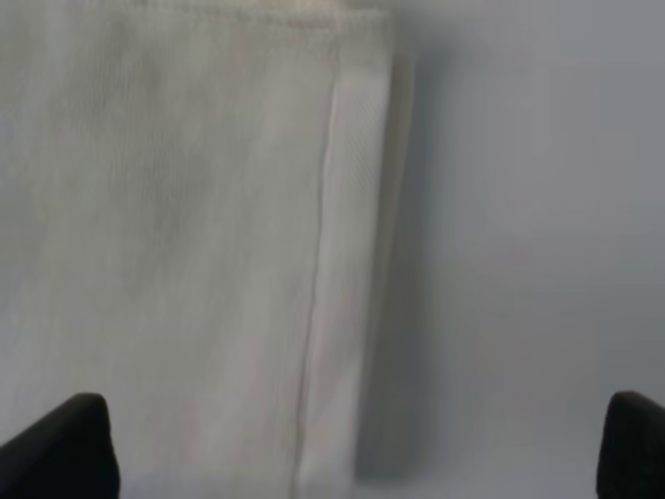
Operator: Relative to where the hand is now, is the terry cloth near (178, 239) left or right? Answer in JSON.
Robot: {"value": "left"}
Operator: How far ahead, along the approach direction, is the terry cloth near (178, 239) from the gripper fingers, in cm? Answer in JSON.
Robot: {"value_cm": 10.0}
